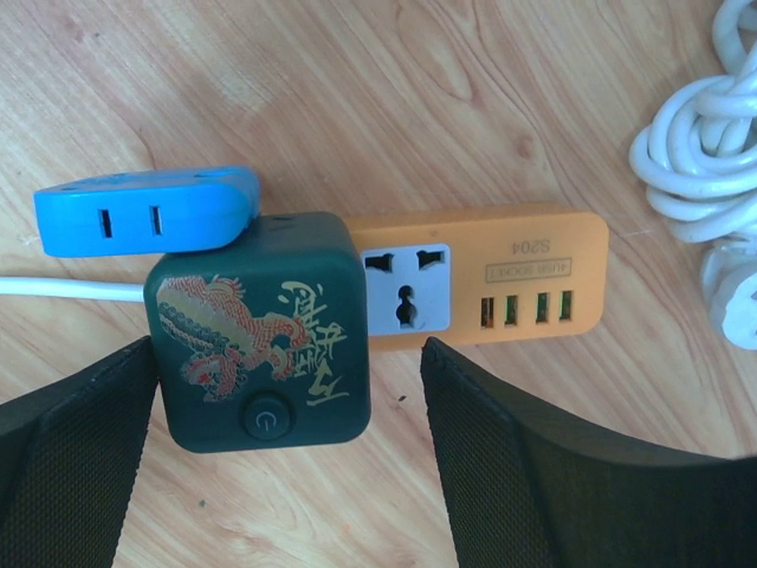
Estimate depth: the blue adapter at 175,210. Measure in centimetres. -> 12.5 centimeters
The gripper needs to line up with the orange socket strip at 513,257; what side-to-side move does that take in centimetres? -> Right 8.3 centimeters
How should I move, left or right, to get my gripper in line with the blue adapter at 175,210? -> Left
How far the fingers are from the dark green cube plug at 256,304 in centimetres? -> 2.7 centimeters
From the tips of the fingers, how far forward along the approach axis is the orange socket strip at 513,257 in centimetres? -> 5.0 centimeters
